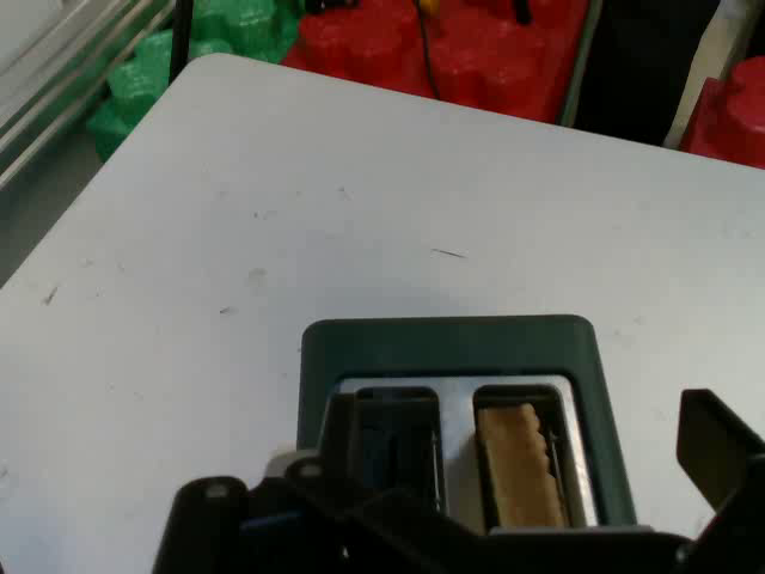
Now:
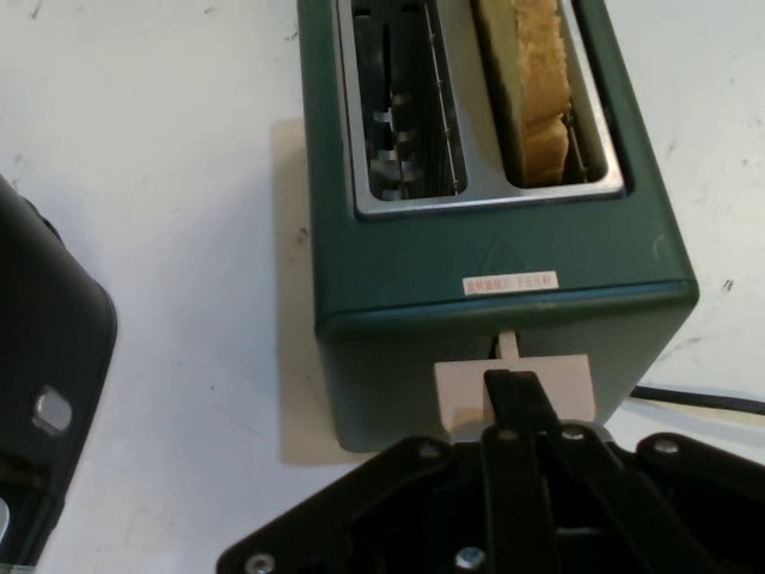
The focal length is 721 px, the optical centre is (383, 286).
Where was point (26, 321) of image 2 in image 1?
out of view
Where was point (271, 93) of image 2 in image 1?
[277, 412]
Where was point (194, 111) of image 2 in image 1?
[194, 428]
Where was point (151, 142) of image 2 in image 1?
[144, 463]
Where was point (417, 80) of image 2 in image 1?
[424, 491]
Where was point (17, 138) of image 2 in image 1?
[7, 446]
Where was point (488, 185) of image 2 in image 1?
out of view
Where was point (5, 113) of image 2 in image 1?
[0, 414]
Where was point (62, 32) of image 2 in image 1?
[74, 323]
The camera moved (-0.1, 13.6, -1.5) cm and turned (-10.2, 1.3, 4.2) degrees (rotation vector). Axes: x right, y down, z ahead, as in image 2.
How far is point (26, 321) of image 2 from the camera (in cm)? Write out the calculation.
In image 1: out of view, so can't triangulate
Estimated depth ~ 33.1 cm
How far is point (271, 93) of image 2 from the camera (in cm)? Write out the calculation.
In image 1: (277, 412)
Lens distortion: small
With the camera's turn undone = (277, 412) rotated by (10.2, -1.3, -4.2) degrees = (267, 291)
Shift in y = 291 - 93 = 198 px
Pixels from centre = 291 - 286 = 5 px
Depth = (focal length * move down - pixels from centre * move ahead) / shift = (721 * 13.6 - 5 * (-1.5)) / 198 = (9805.6 - (-7.5)) / 198 = 9813.1 / 198 = 49.6 cm
